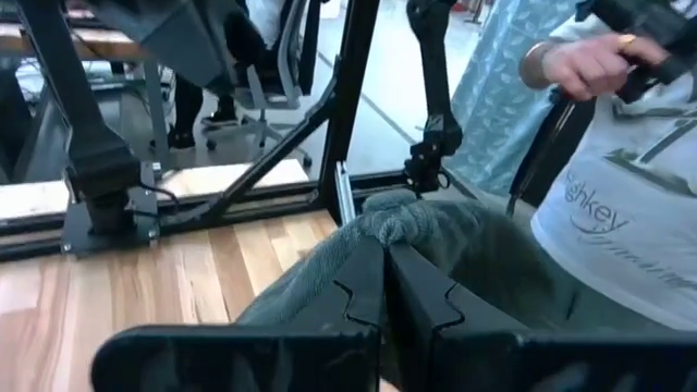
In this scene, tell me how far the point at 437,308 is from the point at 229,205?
1.923 feet

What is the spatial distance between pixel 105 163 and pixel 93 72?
2.389 metres

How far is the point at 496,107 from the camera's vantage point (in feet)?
7.703

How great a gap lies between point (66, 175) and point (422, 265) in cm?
53.2

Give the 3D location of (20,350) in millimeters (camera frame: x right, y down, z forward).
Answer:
(-383, 175, 406)

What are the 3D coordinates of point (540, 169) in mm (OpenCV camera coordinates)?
(1234, -193, 2280)

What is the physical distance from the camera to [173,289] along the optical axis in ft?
1.661

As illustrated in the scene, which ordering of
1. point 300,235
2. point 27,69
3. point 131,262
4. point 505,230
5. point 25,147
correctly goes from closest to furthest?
1. point 505,230
2. point 131,262
3. point 300,235
4. point 25,147
5. point 27,69

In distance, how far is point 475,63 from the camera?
7.726 feet

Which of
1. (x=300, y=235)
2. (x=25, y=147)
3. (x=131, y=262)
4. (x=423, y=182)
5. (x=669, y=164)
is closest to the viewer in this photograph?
(x=669, y=164)

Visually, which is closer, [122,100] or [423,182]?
[423,182]

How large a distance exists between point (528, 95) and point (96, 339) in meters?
2.407

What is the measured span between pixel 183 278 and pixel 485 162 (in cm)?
239.5

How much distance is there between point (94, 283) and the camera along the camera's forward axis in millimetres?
489

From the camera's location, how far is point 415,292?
2.80 inches

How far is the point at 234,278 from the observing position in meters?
0.541

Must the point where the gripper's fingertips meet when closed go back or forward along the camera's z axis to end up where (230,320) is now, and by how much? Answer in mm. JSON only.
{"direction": "forward", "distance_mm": 375}

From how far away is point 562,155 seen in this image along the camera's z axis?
7.086 feet

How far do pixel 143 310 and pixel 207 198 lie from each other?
225mm

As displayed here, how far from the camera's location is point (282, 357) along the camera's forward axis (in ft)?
0.113

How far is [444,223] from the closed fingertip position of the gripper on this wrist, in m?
0.029

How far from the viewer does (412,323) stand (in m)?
0.074

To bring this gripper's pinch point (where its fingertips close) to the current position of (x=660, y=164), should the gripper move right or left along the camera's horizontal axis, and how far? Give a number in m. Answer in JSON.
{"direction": "right", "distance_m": 0.373}

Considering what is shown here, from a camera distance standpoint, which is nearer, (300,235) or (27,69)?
(300,235)

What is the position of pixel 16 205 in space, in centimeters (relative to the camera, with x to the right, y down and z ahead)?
(-53.7, 1.0, 56.2)

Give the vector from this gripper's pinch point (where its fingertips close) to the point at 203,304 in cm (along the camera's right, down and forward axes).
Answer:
(-21.9, 13.0, 38.7)

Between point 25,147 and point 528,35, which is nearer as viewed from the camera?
point 25,147
